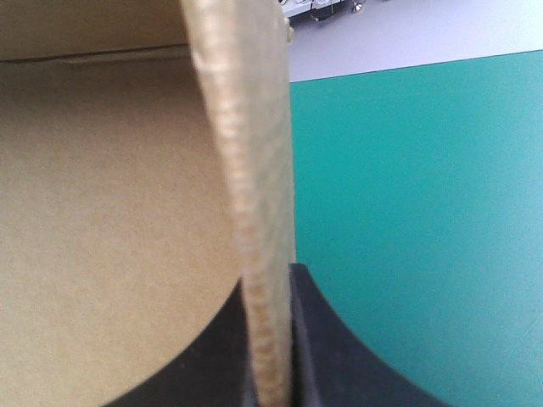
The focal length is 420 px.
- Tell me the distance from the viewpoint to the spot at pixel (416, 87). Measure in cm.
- approximately 59.5 centimetres
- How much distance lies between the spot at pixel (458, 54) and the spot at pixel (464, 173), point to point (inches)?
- approximately 49.9 inches
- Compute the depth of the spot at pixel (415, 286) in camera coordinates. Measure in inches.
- approximately 17.3 inches
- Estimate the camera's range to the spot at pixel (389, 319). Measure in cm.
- approximately 43.7 centimetres
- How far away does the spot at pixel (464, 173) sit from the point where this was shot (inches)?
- approximately 18.8 inches
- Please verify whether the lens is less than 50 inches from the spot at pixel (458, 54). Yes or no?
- no
